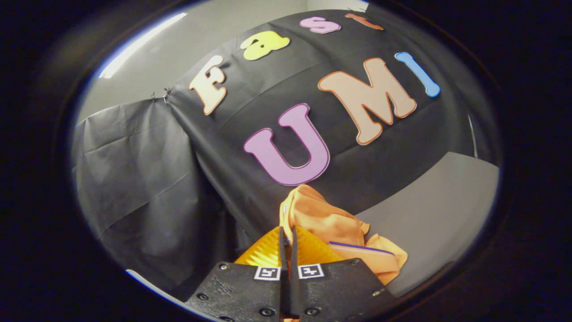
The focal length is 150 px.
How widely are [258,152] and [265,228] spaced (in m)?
0.38

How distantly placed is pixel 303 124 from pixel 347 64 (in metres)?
0.32

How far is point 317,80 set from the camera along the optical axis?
16.06 inches

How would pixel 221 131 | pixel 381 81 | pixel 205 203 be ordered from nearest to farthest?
pixel 381 81 < pixel 205 203 < pixel 221 131

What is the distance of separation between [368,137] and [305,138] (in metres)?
0.22

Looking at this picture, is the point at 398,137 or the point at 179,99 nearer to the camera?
the point at 398,137

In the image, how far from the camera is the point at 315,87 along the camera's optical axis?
41.8 cm

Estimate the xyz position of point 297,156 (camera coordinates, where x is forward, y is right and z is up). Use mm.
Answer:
(521, 27, 43)

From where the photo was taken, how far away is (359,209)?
0.54 metres

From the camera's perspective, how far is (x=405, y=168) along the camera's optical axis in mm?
439

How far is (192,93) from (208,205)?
25.23 inches

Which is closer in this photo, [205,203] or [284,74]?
[284,74]

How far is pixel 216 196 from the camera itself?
1.888 ft

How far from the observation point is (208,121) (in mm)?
564

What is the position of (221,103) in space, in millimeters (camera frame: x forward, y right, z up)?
(520, -294, 312)

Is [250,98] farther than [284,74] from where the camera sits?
Yes

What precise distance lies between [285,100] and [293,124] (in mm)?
106

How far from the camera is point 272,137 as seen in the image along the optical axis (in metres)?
0.52

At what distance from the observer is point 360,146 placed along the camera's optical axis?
0.46 m

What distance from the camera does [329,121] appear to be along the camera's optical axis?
0.45 m

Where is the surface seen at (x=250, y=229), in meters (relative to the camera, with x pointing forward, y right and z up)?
(0.575, -0.175, -0.317)

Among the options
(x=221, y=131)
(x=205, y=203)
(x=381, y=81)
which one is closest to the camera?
(x=381, y=81)

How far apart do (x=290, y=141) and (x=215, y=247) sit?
22.22 inches
